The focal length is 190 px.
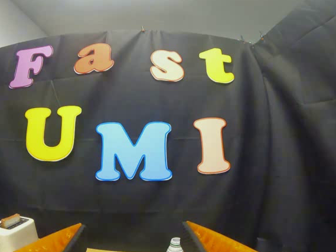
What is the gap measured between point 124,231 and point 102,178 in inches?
11.92

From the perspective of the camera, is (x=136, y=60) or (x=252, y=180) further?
(x=136, y=60)

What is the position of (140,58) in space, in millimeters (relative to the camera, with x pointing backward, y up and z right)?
(-969, 419, -133)

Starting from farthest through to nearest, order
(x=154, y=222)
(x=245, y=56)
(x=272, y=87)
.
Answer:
(x=245, y=56) > (x=272, y=87) > (x=154, y=222)

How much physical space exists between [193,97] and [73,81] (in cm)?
60.5

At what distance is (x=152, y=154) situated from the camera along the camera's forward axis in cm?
83.8

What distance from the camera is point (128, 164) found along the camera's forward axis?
810 mm

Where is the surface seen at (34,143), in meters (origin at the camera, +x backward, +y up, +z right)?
(-0.754, -0.078, -0.625)

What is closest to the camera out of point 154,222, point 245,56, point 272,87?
point 154,222

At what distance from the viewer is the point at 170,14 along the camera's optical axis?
1996mm

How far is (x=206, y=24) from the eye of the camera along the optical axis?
82.68 inches

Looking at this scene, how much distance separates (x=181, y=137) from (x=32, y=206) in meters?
0.812

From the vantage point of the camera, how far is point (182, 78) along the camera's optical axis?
966 mm

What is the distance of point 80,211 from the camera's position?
72.0 cm

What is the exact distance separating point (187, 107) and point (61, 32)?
95.86 inches

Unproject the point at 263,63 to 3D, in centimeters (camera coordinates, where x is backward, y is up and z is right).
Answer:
(-100.1, 44.1, 58.1)

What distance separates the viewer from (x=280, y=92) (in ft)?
2.891

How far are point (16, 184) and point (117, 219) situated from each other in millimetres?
540

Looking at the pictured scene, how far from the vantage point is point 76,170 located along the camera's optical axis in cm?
76.6

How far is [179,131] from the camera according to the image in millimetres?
883

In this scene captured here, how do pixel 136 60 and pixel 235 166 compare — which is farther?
pixel 136 60

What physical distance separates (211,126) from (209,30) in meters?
1.968

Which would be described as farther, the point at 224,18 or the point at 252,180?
the point at 224,18
